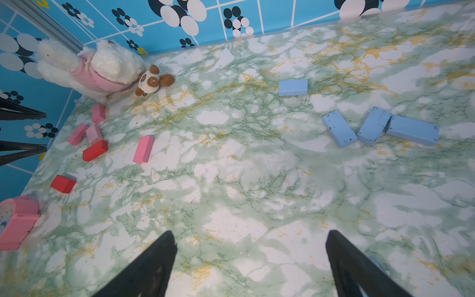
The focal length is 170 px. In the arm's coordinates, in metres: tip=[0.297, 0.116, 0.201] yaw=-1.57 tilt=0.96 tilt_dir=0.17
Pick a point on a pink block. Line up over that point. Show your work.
Pink block: pixel (144, 147)
Going straight down, the gripper lands at: (275, 239)
Error right in the picture ≈ -0.290 m
Error up in the picture ≈ 0.173 m
Picture right, in the arm's axes = (cos(yaw), sin(yaw)) = (cos(-1.57), sin(-1.57)) = (0.001, -1.000)
Picture up, in the arm's axes = (-sin(yaw), cos(yaw)) = (1.000, 0.001)
Move = error right · picture right + error up · picture up = -0.290 · (0.001, -1.000) + 0.173 · (1.000, 0.001) = (0.173, 0.290) m
Target = tip + move = (0.297, 0.116) + (0.173, 0.290) = (0.470, 0.406) m
Length of the move = √(0.173² + 0.290²) = 0.338 m
Lined up already (within 0.02 m)? 0.338 ≥ 0.02, so no
